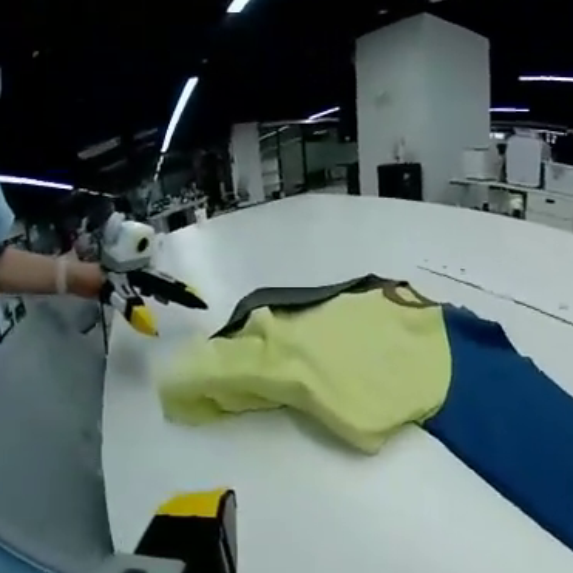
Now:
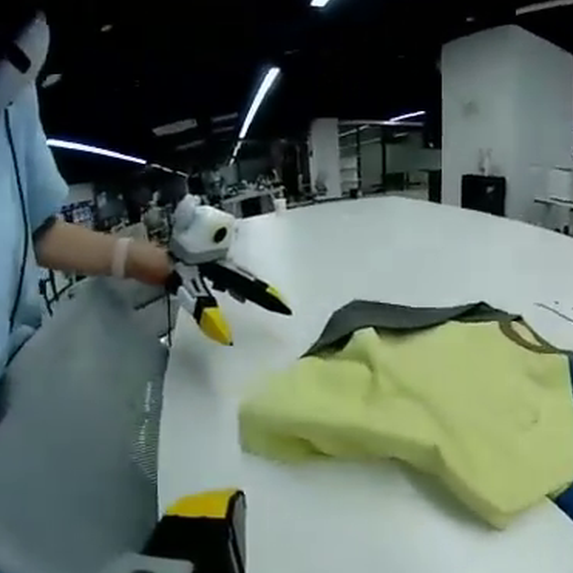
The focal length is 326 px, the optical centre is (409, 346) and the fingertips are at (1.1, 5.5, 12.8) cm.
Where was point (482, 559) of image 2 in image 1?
[359, 481]
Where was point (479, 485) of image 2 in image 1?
[355, 422]
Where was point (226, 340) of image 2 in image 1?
[152, 331]
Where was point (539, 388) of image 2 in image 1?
[414, 336]
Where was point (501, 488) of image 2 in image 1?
[374, 422]
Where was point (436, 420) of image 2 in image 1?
[319, 375]
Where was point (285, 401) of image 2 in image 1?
[194, 374]
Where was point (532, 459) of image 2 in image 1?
[403, 395]
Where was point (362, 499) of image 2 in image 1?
[258, 444]
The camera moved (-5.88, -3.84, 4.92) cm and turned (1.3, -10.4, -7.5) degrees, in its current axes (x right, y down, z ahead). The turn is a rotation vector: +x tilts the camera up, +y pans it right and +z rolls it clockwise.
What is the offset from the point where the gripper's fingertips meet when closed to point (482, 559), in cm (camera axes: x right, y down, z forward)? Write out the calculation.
Same point in image 1: (359, 481)
Lens distortion: too large to triangulate
Depth by eye ≈ 17.7 cm
Right of the camera ≈ 4.8 cm
Down from the camera ≈ 14.0 cm
Offset = (right, down, depth) - fingertips = (4.8, 14.0, 17.7) - (1.1, 5.5, 12.8) = (3.7, 8.5, 4.9) cm
Between the fingers? no
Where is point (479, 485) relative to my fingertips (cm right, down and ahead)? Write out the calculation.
Same point in image 1: (355, 422)
Lens distortion: too large to triangulate
Depth by eye ≈ 21.2 cm
Right of the camera ≈ 5.0 cm
Down from the camera ≈ 9.8 cm
Offset = (right, down, depth) - fingertips = (5.0, 9.8, 21.2) - (1.1, 5.5, 12.8) = (3.9, 4.3, 8.4) cm
Between the fingers? no
